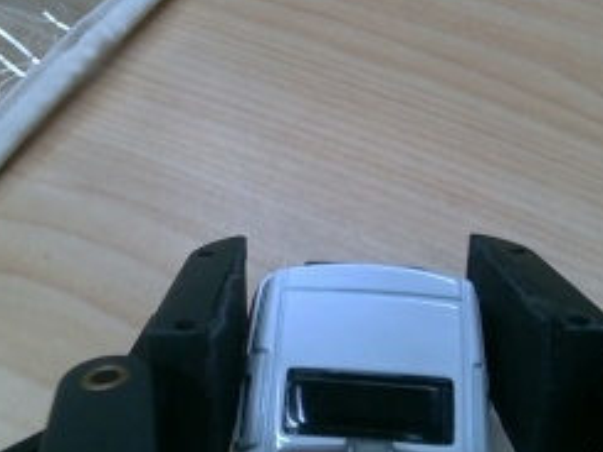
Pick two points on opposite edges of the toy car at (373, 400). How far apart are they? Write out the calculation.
Actual size ~ 3.1 cm
Edges: (243, 400), (485, 400)
Apparent size = 485 - 243 = 242 px
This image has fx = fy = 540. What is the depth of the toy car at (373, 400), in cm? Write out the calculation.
Distance from the camera = focal length * actual size / apparent size = 540 * 3.1 / 242 = 6.9 cm
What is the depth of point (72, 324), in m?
0.12
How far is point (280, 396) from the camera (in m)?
0.07
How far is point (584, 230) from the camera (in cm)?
12.9
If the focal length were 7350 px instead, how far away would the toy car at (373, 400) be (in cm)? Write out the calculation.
Distance from the camera = focal length * actual size / apparent size = 7350 * 3.1 / 242 = 94.2 cm
